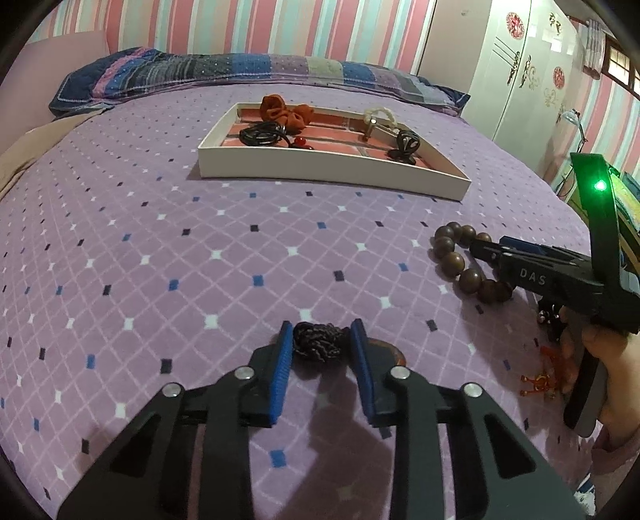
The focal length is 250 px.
Query: Is the surface at (268, 158) or is the bedspread seen at (168, 248) the farther one from the camera?
Result: The surface at (268, 158).
Query: Camera-to-surface at (163, 165) range?
Result: Roughly 24.0 cm.
Query: Where along the depth axis is the surface at (375, 321), counting from the camera?
Result: Roughly 14.3 cm.
